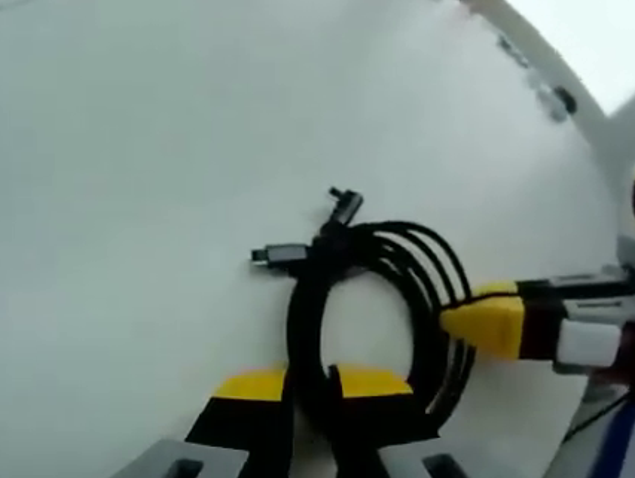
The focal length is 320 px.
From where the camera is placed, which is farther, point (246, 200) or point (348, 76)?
point (348, 76)

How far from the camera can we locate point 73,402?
82mm

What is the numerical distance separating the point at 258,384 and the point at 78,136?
149 mm

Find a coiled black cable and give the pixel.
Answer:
(385, 271)

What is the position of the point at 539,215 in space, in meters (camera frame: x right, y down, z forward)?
(0.264, -0.027, 0.308)

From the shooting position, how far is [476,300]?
151mm

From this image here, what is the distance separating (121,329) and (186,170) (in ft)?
0.27

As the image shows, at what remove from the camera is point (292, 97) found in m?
0.20

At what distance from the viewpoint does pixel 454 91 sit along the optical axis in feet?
1.11

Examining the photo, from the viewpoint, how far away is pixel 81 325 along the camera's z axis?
9.6 cm

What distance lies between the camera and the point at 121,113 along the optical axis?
0.14 meters

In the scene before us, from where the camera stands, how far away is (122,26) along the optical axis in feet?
0.55

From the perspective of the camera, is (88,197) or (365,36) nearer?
(88,197)

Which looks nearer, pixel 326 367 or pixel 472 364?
pixel 326 367

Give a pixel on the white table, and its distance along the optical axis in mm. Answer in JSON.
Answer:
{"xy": [137, 90], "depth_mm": 150}

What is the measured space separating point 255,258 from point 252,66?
0.15m

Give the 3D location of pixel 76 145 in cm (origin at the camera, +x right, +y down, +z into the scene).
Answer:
(-12.2, -4.8, 12.2)

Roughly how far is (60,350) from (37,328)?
0.046 feet

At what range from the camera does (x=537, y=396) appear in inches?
7.44
